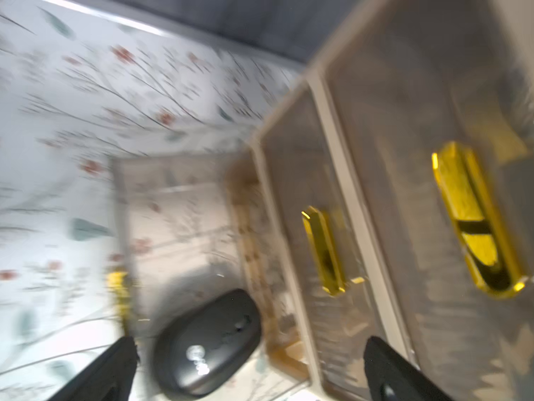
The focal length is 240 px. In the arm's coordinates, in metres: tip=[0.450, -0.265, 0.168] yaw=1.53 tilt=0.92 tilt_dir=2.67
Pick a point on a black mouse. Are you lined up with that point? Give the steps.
Black mouse: pixel (207, 342)
Going straight down, the gripper lands at: (177, 323)
Error right in the image ≈ 0.024 m
Error up in the image ≈ -0.014 m
Image right, in the arm's axes = (cos(yaw), sin(yaw)) = (cos(1.53), sin(1.53)) = (0.041, 0.999)
Image up, in the arm's axes = (-sin(yaw), cos(yaw)) = (-0.999, 0.041)
Move = error right × image right + error up × image up = 0.024 × (0.041, 0.999) + (-0.014) × (-0.999, 0.041) = (0.015, 0.023) m
New position = tip + move = (0.450, -0.265) + (0.015, 0.023) = (0.465, -0.242) m
Length of the move = √(0.015² + 0.023²) = 0.027 m
Lined up (within 0.02 m)? 0.027 ≥ 0.02, so no
